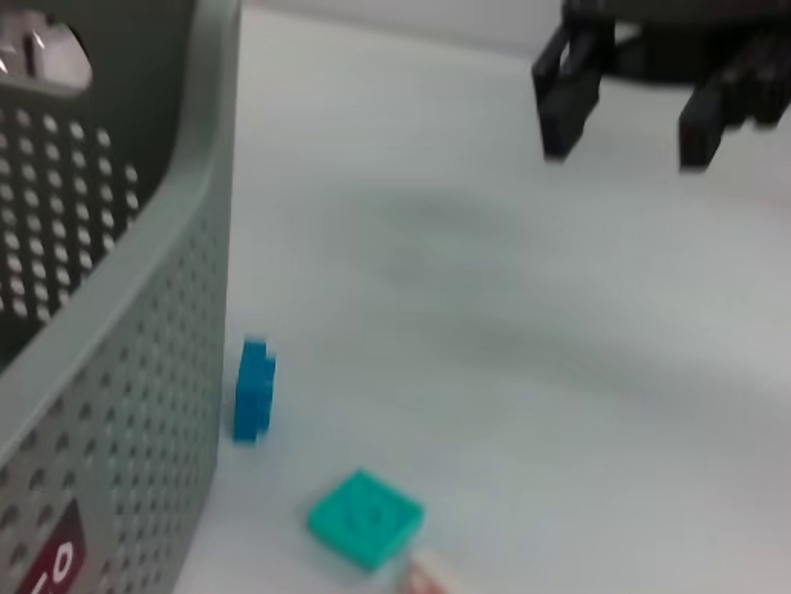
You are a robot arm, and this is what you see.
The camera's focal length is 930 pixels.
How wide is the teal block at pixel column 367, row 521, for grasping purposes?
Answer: Approximately 33 mm
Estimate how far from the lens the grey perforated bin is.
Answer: Approximately 181 mm
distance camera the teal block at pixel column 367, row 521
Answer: Approximately 339 mm
